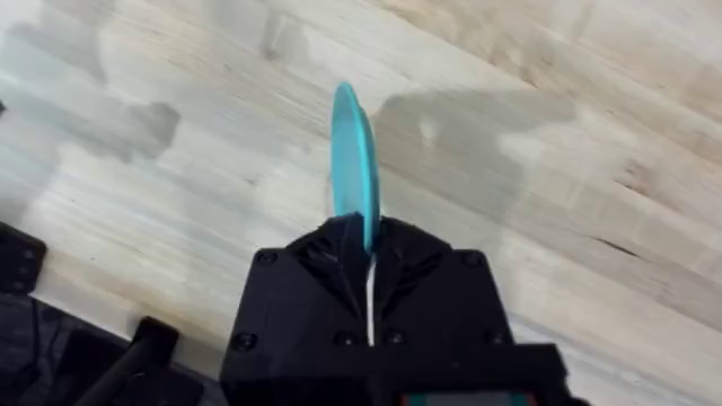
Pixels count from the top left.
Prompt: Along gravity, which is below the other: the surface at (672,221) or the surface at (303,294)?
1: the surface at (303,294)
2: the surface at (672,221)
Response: 2

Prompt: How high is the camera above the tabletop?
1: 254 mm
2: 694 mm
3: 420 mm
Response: 3

